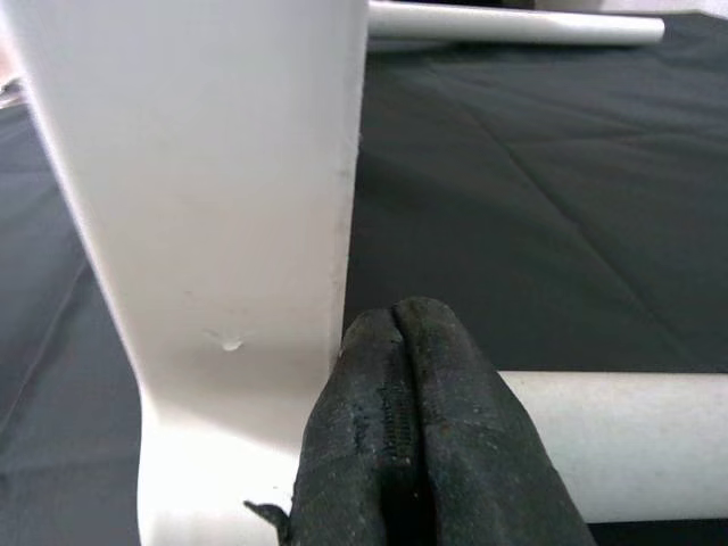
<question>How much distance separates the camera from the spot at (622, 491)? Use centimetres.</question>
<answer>Around 11.2 cm.</answer>
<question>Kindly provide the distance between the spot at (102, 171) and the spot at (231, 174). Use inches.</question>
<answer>Approximately 0.7 in.</answer>
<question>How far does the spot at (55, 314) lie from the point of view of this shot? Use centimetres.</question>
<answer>The camera is 18.3 cm from the spot at (55, 314).</answer>
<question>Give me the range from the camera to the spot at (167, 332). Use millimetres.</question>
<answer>I'd say 82 mm.</answer>
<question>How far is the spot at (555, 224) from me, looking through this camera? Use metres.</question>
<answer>Estimated at 0.269 m.</answer>
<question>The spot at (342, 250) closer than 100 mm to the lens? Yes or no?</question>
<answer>Yes.</answer>
